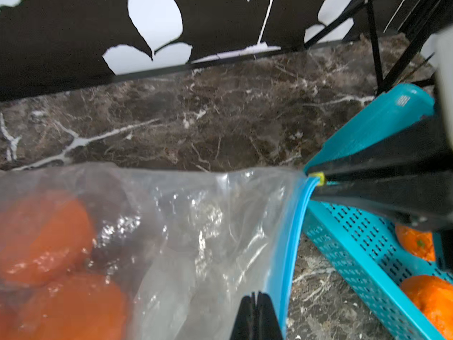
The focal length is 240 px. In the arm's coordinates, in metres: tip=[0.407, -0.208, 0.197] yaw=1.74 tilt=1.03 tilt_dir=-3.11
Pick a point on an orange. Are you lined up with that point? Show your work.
Orange: at (441, 302)
Where the gripper would land if it went straight down: (215, 316)
Gap right in the picture: about 0.226 m
Gap up in the picture: about 0.010 m
Picture right, in the arm's axes = (cos(yaw), sin(yaw)) = (cos(1.74), sin(1.74)) = (-0.168, 0.986)
Picture up, in the arm's axes = (-sin(yaw), cos(yaw)) = (-0.986, -0.168)
Move = gap right * picture right + gap up * picture up = 0.226 * (-0.168, 0.986) + 0.010 * (-0.986, -0.168) = (-0.048, 0.221) m
Goal = tip + move = (0.407, -0.208) + (-0.048, 0.221) = (0.359, 0.013) m
Distance to move = sqrt((-0.048)^2 + 0.221^2) = 0.226 m
Lined up (within 0.02 m)? 0.226 >= 0.02, so no
